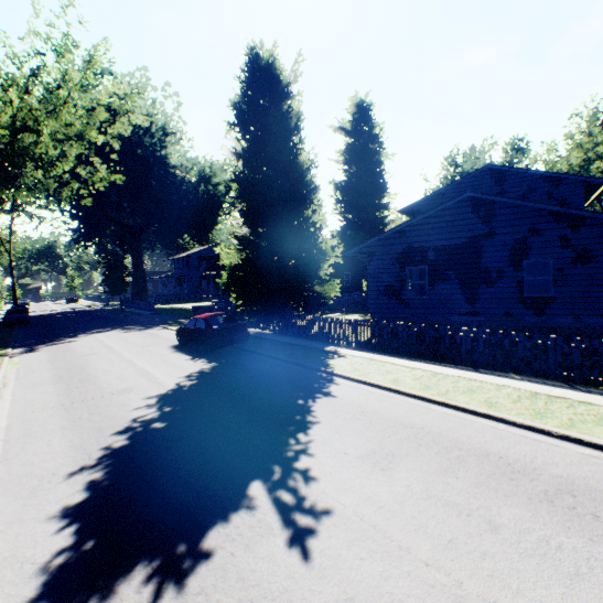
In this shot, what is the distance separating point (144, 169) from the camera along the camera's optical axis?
4127cm

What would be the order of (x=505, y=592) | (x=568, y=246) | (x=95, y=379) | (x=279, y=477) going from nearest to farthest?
1. (x=505, y=592)
2. (x=279, y=477)
3. (x=95, y=379)
4. (x=568, y=246)

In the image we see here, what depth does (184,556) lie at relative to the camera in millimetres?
4273

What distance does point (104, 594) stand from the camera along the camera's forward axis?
3810 mm

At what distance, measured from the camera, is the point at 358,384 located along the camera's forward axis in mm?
10583

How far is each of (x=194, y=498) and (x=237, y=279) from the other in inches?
563

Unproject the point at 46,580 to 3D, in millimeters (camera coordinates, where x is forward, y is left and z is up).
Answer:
(4041, 2889, -3158)

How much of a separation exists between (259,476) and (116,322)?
3092 centimetres

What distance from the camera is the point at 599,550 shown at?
4.03 metres

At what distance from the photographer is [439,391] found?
9.20 meters

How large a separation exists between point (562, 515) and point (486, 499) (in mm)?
878

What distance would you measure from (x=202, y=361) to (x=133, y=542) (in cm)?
1038

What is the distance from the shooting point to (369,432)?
7293 mm

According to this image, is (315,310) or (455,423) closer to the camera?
(455,423)

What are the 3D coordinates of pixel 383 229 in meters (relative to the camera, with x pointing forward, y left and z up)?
(43.57, -10.08, 8.92)

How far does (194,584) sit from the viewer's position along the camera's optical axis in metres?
3.87

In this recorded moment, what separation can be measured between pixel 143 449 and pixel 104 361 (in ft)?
33.8

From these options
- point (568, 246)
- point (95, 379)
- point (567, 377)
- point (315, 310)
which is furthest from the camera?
point (315, 310)

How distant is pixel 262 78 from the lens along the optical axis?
1825 centimetres

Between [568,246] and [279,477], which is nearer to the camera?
[279,477]

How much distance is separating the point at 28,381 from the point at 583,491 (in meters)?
16.0

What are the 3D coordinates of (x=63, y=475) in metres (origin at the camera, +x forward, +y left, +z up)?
(6.27, 4.21, -3.07)
